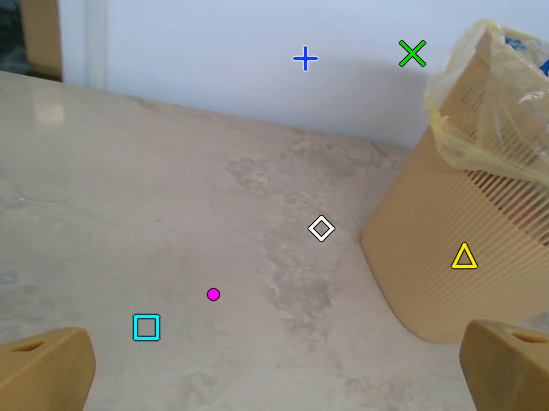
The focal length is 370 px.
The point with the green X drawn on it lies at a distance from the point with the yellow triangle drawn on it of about forty-two centimetres.
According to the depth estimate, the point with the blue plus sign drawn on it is sixty-three centimetres from the camera.
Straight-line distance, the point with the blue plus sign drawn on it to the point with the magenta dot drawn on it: forty-three centimetres.
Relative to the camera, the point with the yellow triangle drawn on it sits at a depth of thirty-seven centimetres.
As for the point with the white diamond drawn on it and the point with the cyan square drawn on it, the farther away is the point with the white diamond drawn on it.
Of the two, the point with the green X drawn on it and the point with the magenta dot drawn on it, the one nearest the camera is the point with the magenta dot drawn on it.
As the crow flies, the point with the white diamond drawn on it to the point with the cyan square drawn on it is twenty-eight centimetres.
